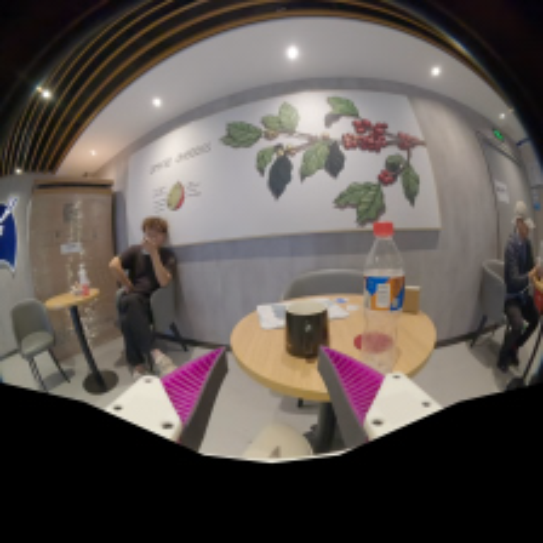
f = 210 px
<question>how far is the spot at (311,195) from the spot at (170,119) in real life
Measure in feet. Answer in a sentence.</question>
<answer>It comes to 5.8 feet.</answer>
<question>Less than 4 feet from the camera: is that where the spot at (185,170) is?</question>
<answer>Nope</answer>
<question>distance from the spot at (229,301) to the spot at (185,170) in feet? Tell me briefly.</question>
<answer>About 4.1 feet, straight-line.</answer>
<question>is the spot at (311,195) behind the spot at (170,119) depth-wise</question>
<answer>Nope</answer>
